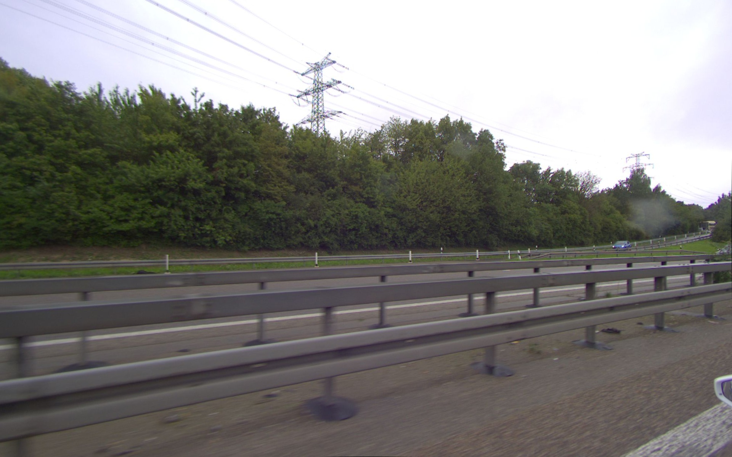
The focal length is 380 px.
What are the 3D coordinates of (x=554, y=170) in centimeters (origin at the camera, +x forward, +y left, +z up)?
(6912, -3415, 1082)

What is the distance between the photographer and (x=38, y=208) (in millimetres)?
22523

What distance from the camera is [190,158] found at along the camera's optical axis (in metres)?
27.9

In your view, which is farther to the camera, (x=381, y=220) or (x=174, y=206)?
(x=381, y=220)

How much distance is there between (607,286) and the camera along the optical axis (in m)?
11.3

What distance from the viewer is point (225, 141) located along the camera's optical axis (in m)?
30.0

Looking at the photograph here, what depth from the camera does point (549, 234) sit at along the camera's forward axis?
60496 mm

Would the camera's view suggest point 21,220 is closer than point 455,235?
Yes

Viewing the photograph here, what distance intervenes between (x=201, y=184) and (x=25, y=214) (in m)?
9.87

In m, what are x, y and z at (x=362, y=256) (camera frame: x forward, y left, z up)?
(34.12, 0.56, -2.24)

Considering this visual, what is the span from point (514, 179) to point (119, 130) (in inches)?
2046

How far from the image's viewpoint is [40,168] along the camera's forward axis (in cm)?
2304

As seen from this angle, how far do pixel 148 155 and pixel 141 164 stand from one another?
5.12 meters

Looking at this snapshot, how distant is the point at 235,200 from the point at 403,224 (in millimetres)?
17821

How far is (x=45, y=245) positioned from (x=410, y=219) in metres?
31.0

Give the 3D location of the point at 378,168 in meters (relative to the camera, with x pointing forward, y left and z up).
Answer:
(41.61, -1.11, 6.74)

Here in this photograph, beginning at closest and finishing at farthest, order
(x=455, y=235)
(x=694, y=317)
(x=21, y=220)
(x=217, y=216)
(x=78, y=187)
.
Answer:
(x=694, y=317), (x=21, y=220), (x=78, y=187), (x=217, y=216), (x=455, y=235)

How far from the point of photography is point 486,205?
52.4 meters

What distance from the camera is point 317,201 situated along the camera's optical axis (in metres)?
35.0

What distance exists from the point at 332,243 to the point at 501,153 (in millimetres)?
34338

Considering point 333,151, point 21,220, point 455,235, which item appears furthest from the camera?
point 455,235

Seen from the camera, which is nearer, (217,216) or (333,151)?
(217,216)

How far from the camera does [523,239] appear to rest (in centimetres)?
5662
